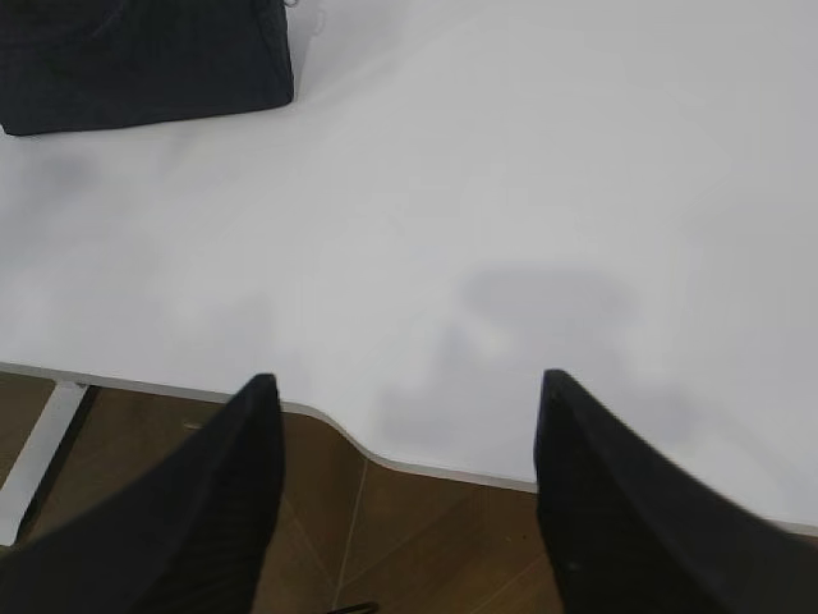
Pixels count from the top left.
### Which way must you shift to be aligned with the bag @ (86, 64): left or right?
Looks like left.

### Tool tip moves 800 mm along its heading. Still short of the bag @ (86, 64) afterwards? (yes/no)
no

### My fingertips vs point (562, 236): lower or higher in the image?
In the image, the fingertips appear lower than point (562, 236).

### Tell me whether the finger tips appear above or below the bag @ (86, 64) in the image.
In the image, the finger tips are below the bag @ (86, 64).

